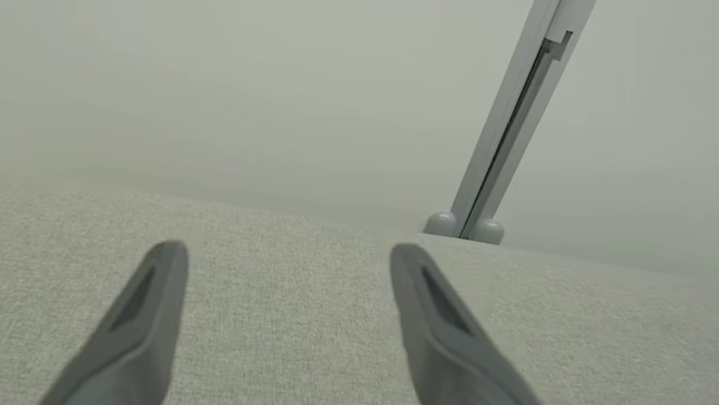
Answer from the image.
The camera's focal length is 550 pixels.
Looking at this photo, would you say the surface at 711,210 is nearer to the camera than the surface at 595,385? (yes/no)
No
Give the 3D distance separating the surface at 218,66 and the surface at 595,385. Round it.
53 cm
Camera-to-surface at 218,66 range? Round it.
66 cm
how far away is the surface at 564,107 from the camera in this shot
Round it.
73 cm
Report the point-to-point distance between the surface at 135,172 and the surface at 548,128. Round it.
55 cm
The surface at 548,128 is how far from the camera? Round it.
74 cm
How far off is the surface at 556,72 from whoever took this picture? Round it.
70 cm
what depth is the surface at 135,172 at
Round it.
72 cm
